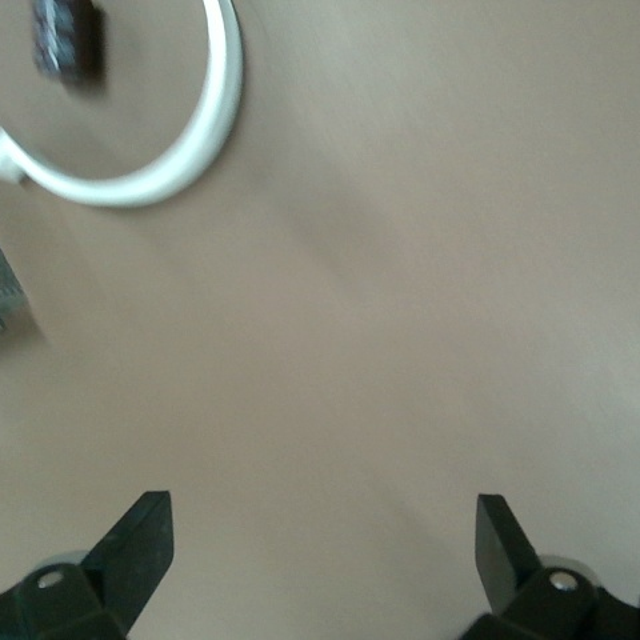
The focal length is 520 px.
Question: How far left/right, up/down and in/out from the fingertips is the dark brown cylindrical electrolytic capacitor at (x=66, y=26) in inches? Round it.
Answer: left by 6 inches; up by 9 inches; forward by 6 inches

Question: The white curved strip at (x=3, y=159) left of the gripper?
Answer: yes

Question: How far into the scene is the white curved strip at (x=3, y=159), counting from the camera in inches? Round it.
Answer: 12 inches

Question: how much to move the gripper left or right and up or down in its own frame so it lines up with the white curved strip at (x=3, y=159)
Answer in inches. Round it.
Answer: left by 8 inches; up by 6 inches

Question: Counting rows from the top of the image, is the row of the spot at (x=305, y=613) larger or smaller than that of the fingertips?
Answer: larger

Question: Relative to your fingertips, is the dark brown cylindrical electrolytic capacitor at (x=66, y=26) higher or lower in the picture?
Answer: higher

